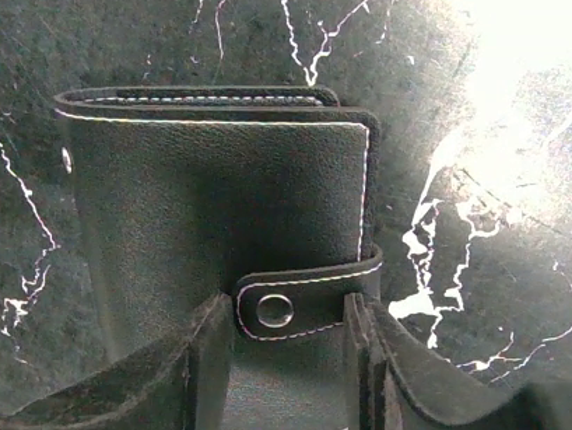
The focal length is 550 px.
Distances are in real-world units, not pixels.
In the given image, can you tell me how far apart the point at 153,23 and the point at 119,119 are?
29 mm

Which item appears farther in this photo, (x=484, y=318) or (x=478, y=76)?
(x=484, y=318)

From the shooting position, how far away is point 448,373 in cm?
8.6

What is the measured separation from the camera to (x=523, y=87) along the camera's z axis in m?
0.135

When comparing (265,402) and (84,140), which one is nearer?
(84,140)

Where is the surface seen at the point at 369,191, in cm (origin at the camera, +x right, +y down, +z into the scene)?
(2.1, -0.6, 13.9)

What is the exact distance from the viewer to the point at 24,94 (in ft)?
0.507

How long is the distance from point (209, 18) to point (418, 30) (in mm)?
52

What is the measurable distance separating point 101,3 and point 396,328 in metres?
0.107

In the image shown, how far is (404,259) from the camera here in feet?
0.517

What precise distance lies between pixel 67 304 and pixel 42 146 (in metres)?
0.053

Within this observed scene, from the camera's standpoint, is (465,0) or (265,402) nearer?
(465,0)

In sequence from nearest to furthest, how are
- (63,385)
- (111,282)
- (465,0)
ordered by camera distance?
(465,0)
(111,282)
(63,385)

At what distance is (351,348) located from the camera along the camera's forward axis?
12.9 cm

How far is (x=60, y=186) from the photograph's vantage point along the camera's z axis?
6.45 inches

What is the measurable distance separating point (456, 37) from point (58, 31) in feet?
0.331

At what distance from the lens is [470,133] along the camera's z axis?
141 millimetres

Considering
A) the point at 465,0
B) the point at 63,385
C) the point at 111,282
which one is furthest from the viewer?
the point at 63,385

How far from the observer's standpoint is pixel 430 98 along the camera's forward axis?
0.458ft

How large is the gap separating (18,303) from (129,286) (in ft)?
0.182

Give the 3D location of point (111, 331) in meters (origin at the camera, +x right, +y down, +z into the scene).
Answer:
(-0.052, 0.035, 0.165)

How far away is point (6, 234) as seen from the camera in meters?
0.173

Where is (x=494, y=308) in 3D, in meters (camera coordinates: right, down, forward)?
(0.062, 0.028, 0.160)
